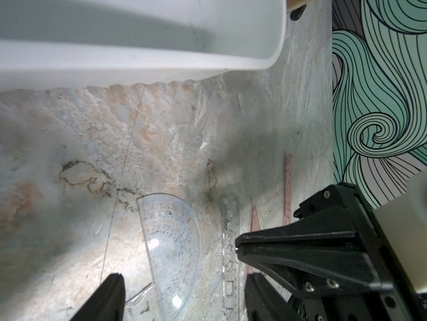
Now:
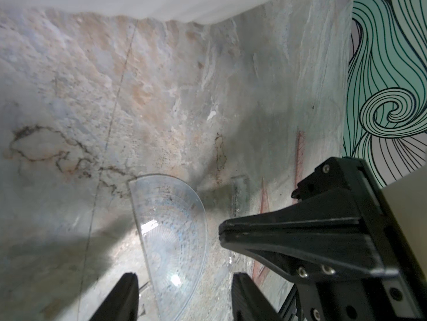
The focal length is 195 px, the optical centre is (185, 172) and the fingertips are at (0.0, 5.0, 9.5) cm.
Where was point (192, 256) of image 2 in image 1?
[189, 262]
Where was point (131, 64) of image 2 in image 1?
[141, 113]
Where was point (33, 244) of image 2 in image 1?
[70, 245]
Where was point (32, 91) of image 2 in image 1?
[74, 137]
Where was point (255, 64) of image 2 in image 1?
[240, 102]
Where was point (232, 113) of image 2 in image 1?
[221, 143]
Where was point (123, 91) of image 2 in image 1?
[135, 132]
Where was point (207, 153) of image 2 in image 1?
[200, 175]
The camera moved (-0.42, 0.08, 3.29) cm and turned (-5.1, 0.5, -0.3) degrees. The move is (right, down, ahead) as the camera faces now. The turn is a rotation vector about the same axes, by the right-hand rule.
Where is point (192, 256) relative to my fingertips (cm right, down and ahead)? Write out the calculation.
In image 1: (189, 262)
Lens distortion: small, but non-square pixels can throw off triangulation
Depth by eye ~ 14.9 cm
Right of the camera ~ 0.6 cm
Down from the camera ~ 6.0 cm
From the fingertips = (right, down, depth) - fingertips = (0.6, 6.0, 14.9) - (0.0, 5.0, 9.5) = (0.6, 1.0, 5.4) cm
Between the fingers? no
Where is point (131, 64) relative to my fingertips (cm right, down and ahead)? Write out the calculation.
In image 1: (141, 113)
Lens distortion: small
Without the rotation = (141, 113) rotated by (5.1, -0.5, 0.3) degrees = (138, 93)
Shift in y = 93 - 64 = 29 px
Pixels from centre = 93 - 172 = -79 px
Depth = (focal length * move down - pixels from centre * move ahead) / shift = (195 * 0.08 - (-79) * 3.29) / 29 = (15.6 - (-259.91)) / 29 = 275.51 / 29 = 9.5 cm
Right of the camera ~ -2.6 cm
Down from the camera ~ -4.9 cm
From the fingertips = (right, down, depth) - fingertips = (-2.6, -4.9, 9.5) - (0.0, 5.0, 9.5) = (-2.6, -9.9, 0.0) cm
Between the fingers? no
